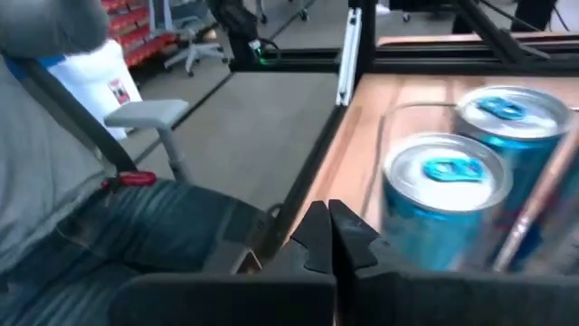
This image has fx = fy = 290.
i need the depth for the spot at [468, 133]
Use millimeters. 152 millimeters, roughly.
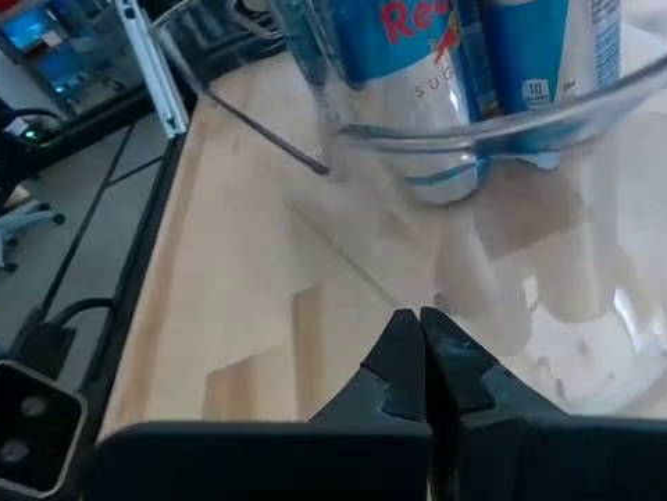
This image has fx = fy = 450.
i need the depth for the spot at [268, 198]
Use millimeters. 297 millimeters, roughly.
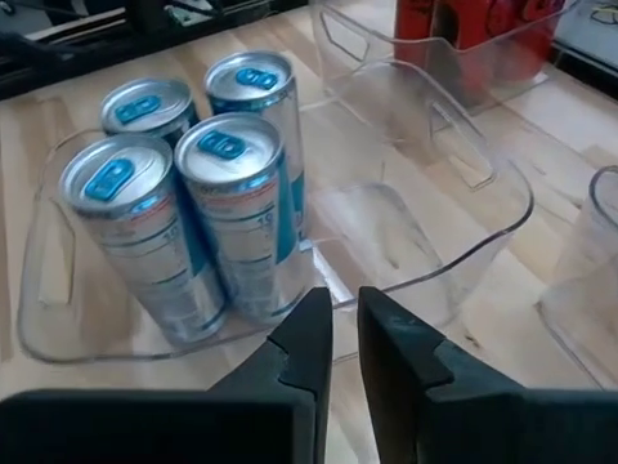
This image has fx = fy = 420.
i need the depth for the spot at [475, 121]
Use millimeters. 418 millimeters, roughly.
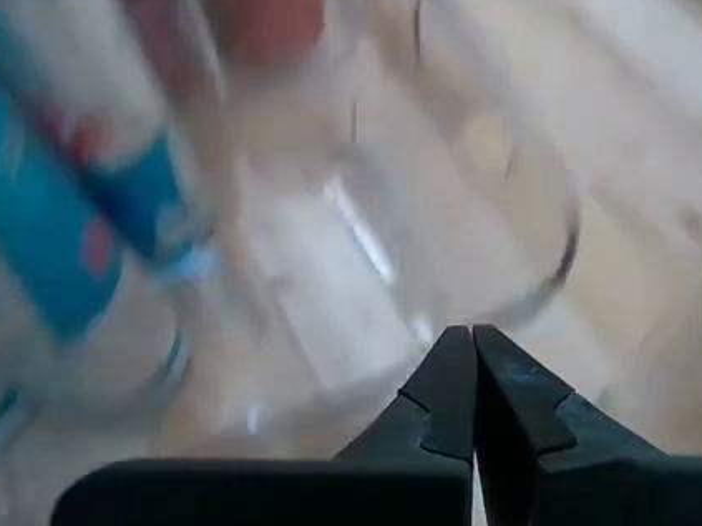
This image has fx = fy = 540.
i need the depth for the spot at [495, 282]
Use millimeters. 233 millimeters, roughly.
